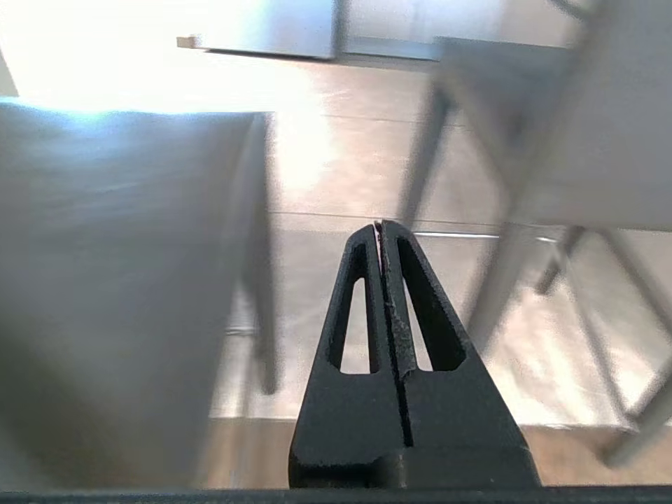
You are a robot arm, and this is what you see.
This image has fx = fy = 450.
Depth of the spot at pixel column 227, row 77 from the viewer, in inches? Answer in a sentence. Looking through the camera, the spot at pixel column 227, row 77 is about 75.3 in away.
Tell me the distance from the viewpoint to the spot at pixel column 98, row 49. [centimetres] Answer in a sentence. The camera sees the spot at pixel column 98, row 49 at a depth of 198.9 cm.
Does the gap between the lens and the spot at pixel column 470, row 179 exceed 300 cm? nope
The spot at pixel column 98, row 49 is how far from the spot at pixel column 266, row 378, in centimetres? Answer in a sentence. Going straight from the spot at pixel column 266, row 378 to the spot at pixel column 98, row 49 covers 185.3 cm.
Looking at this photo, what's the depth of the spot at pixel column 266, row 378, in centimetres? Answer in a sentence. Relative to the camera, the spot at pixel column 266, row 378 sits at a depth of 83.2 cm.
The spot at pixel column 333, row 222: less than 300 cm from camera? yep
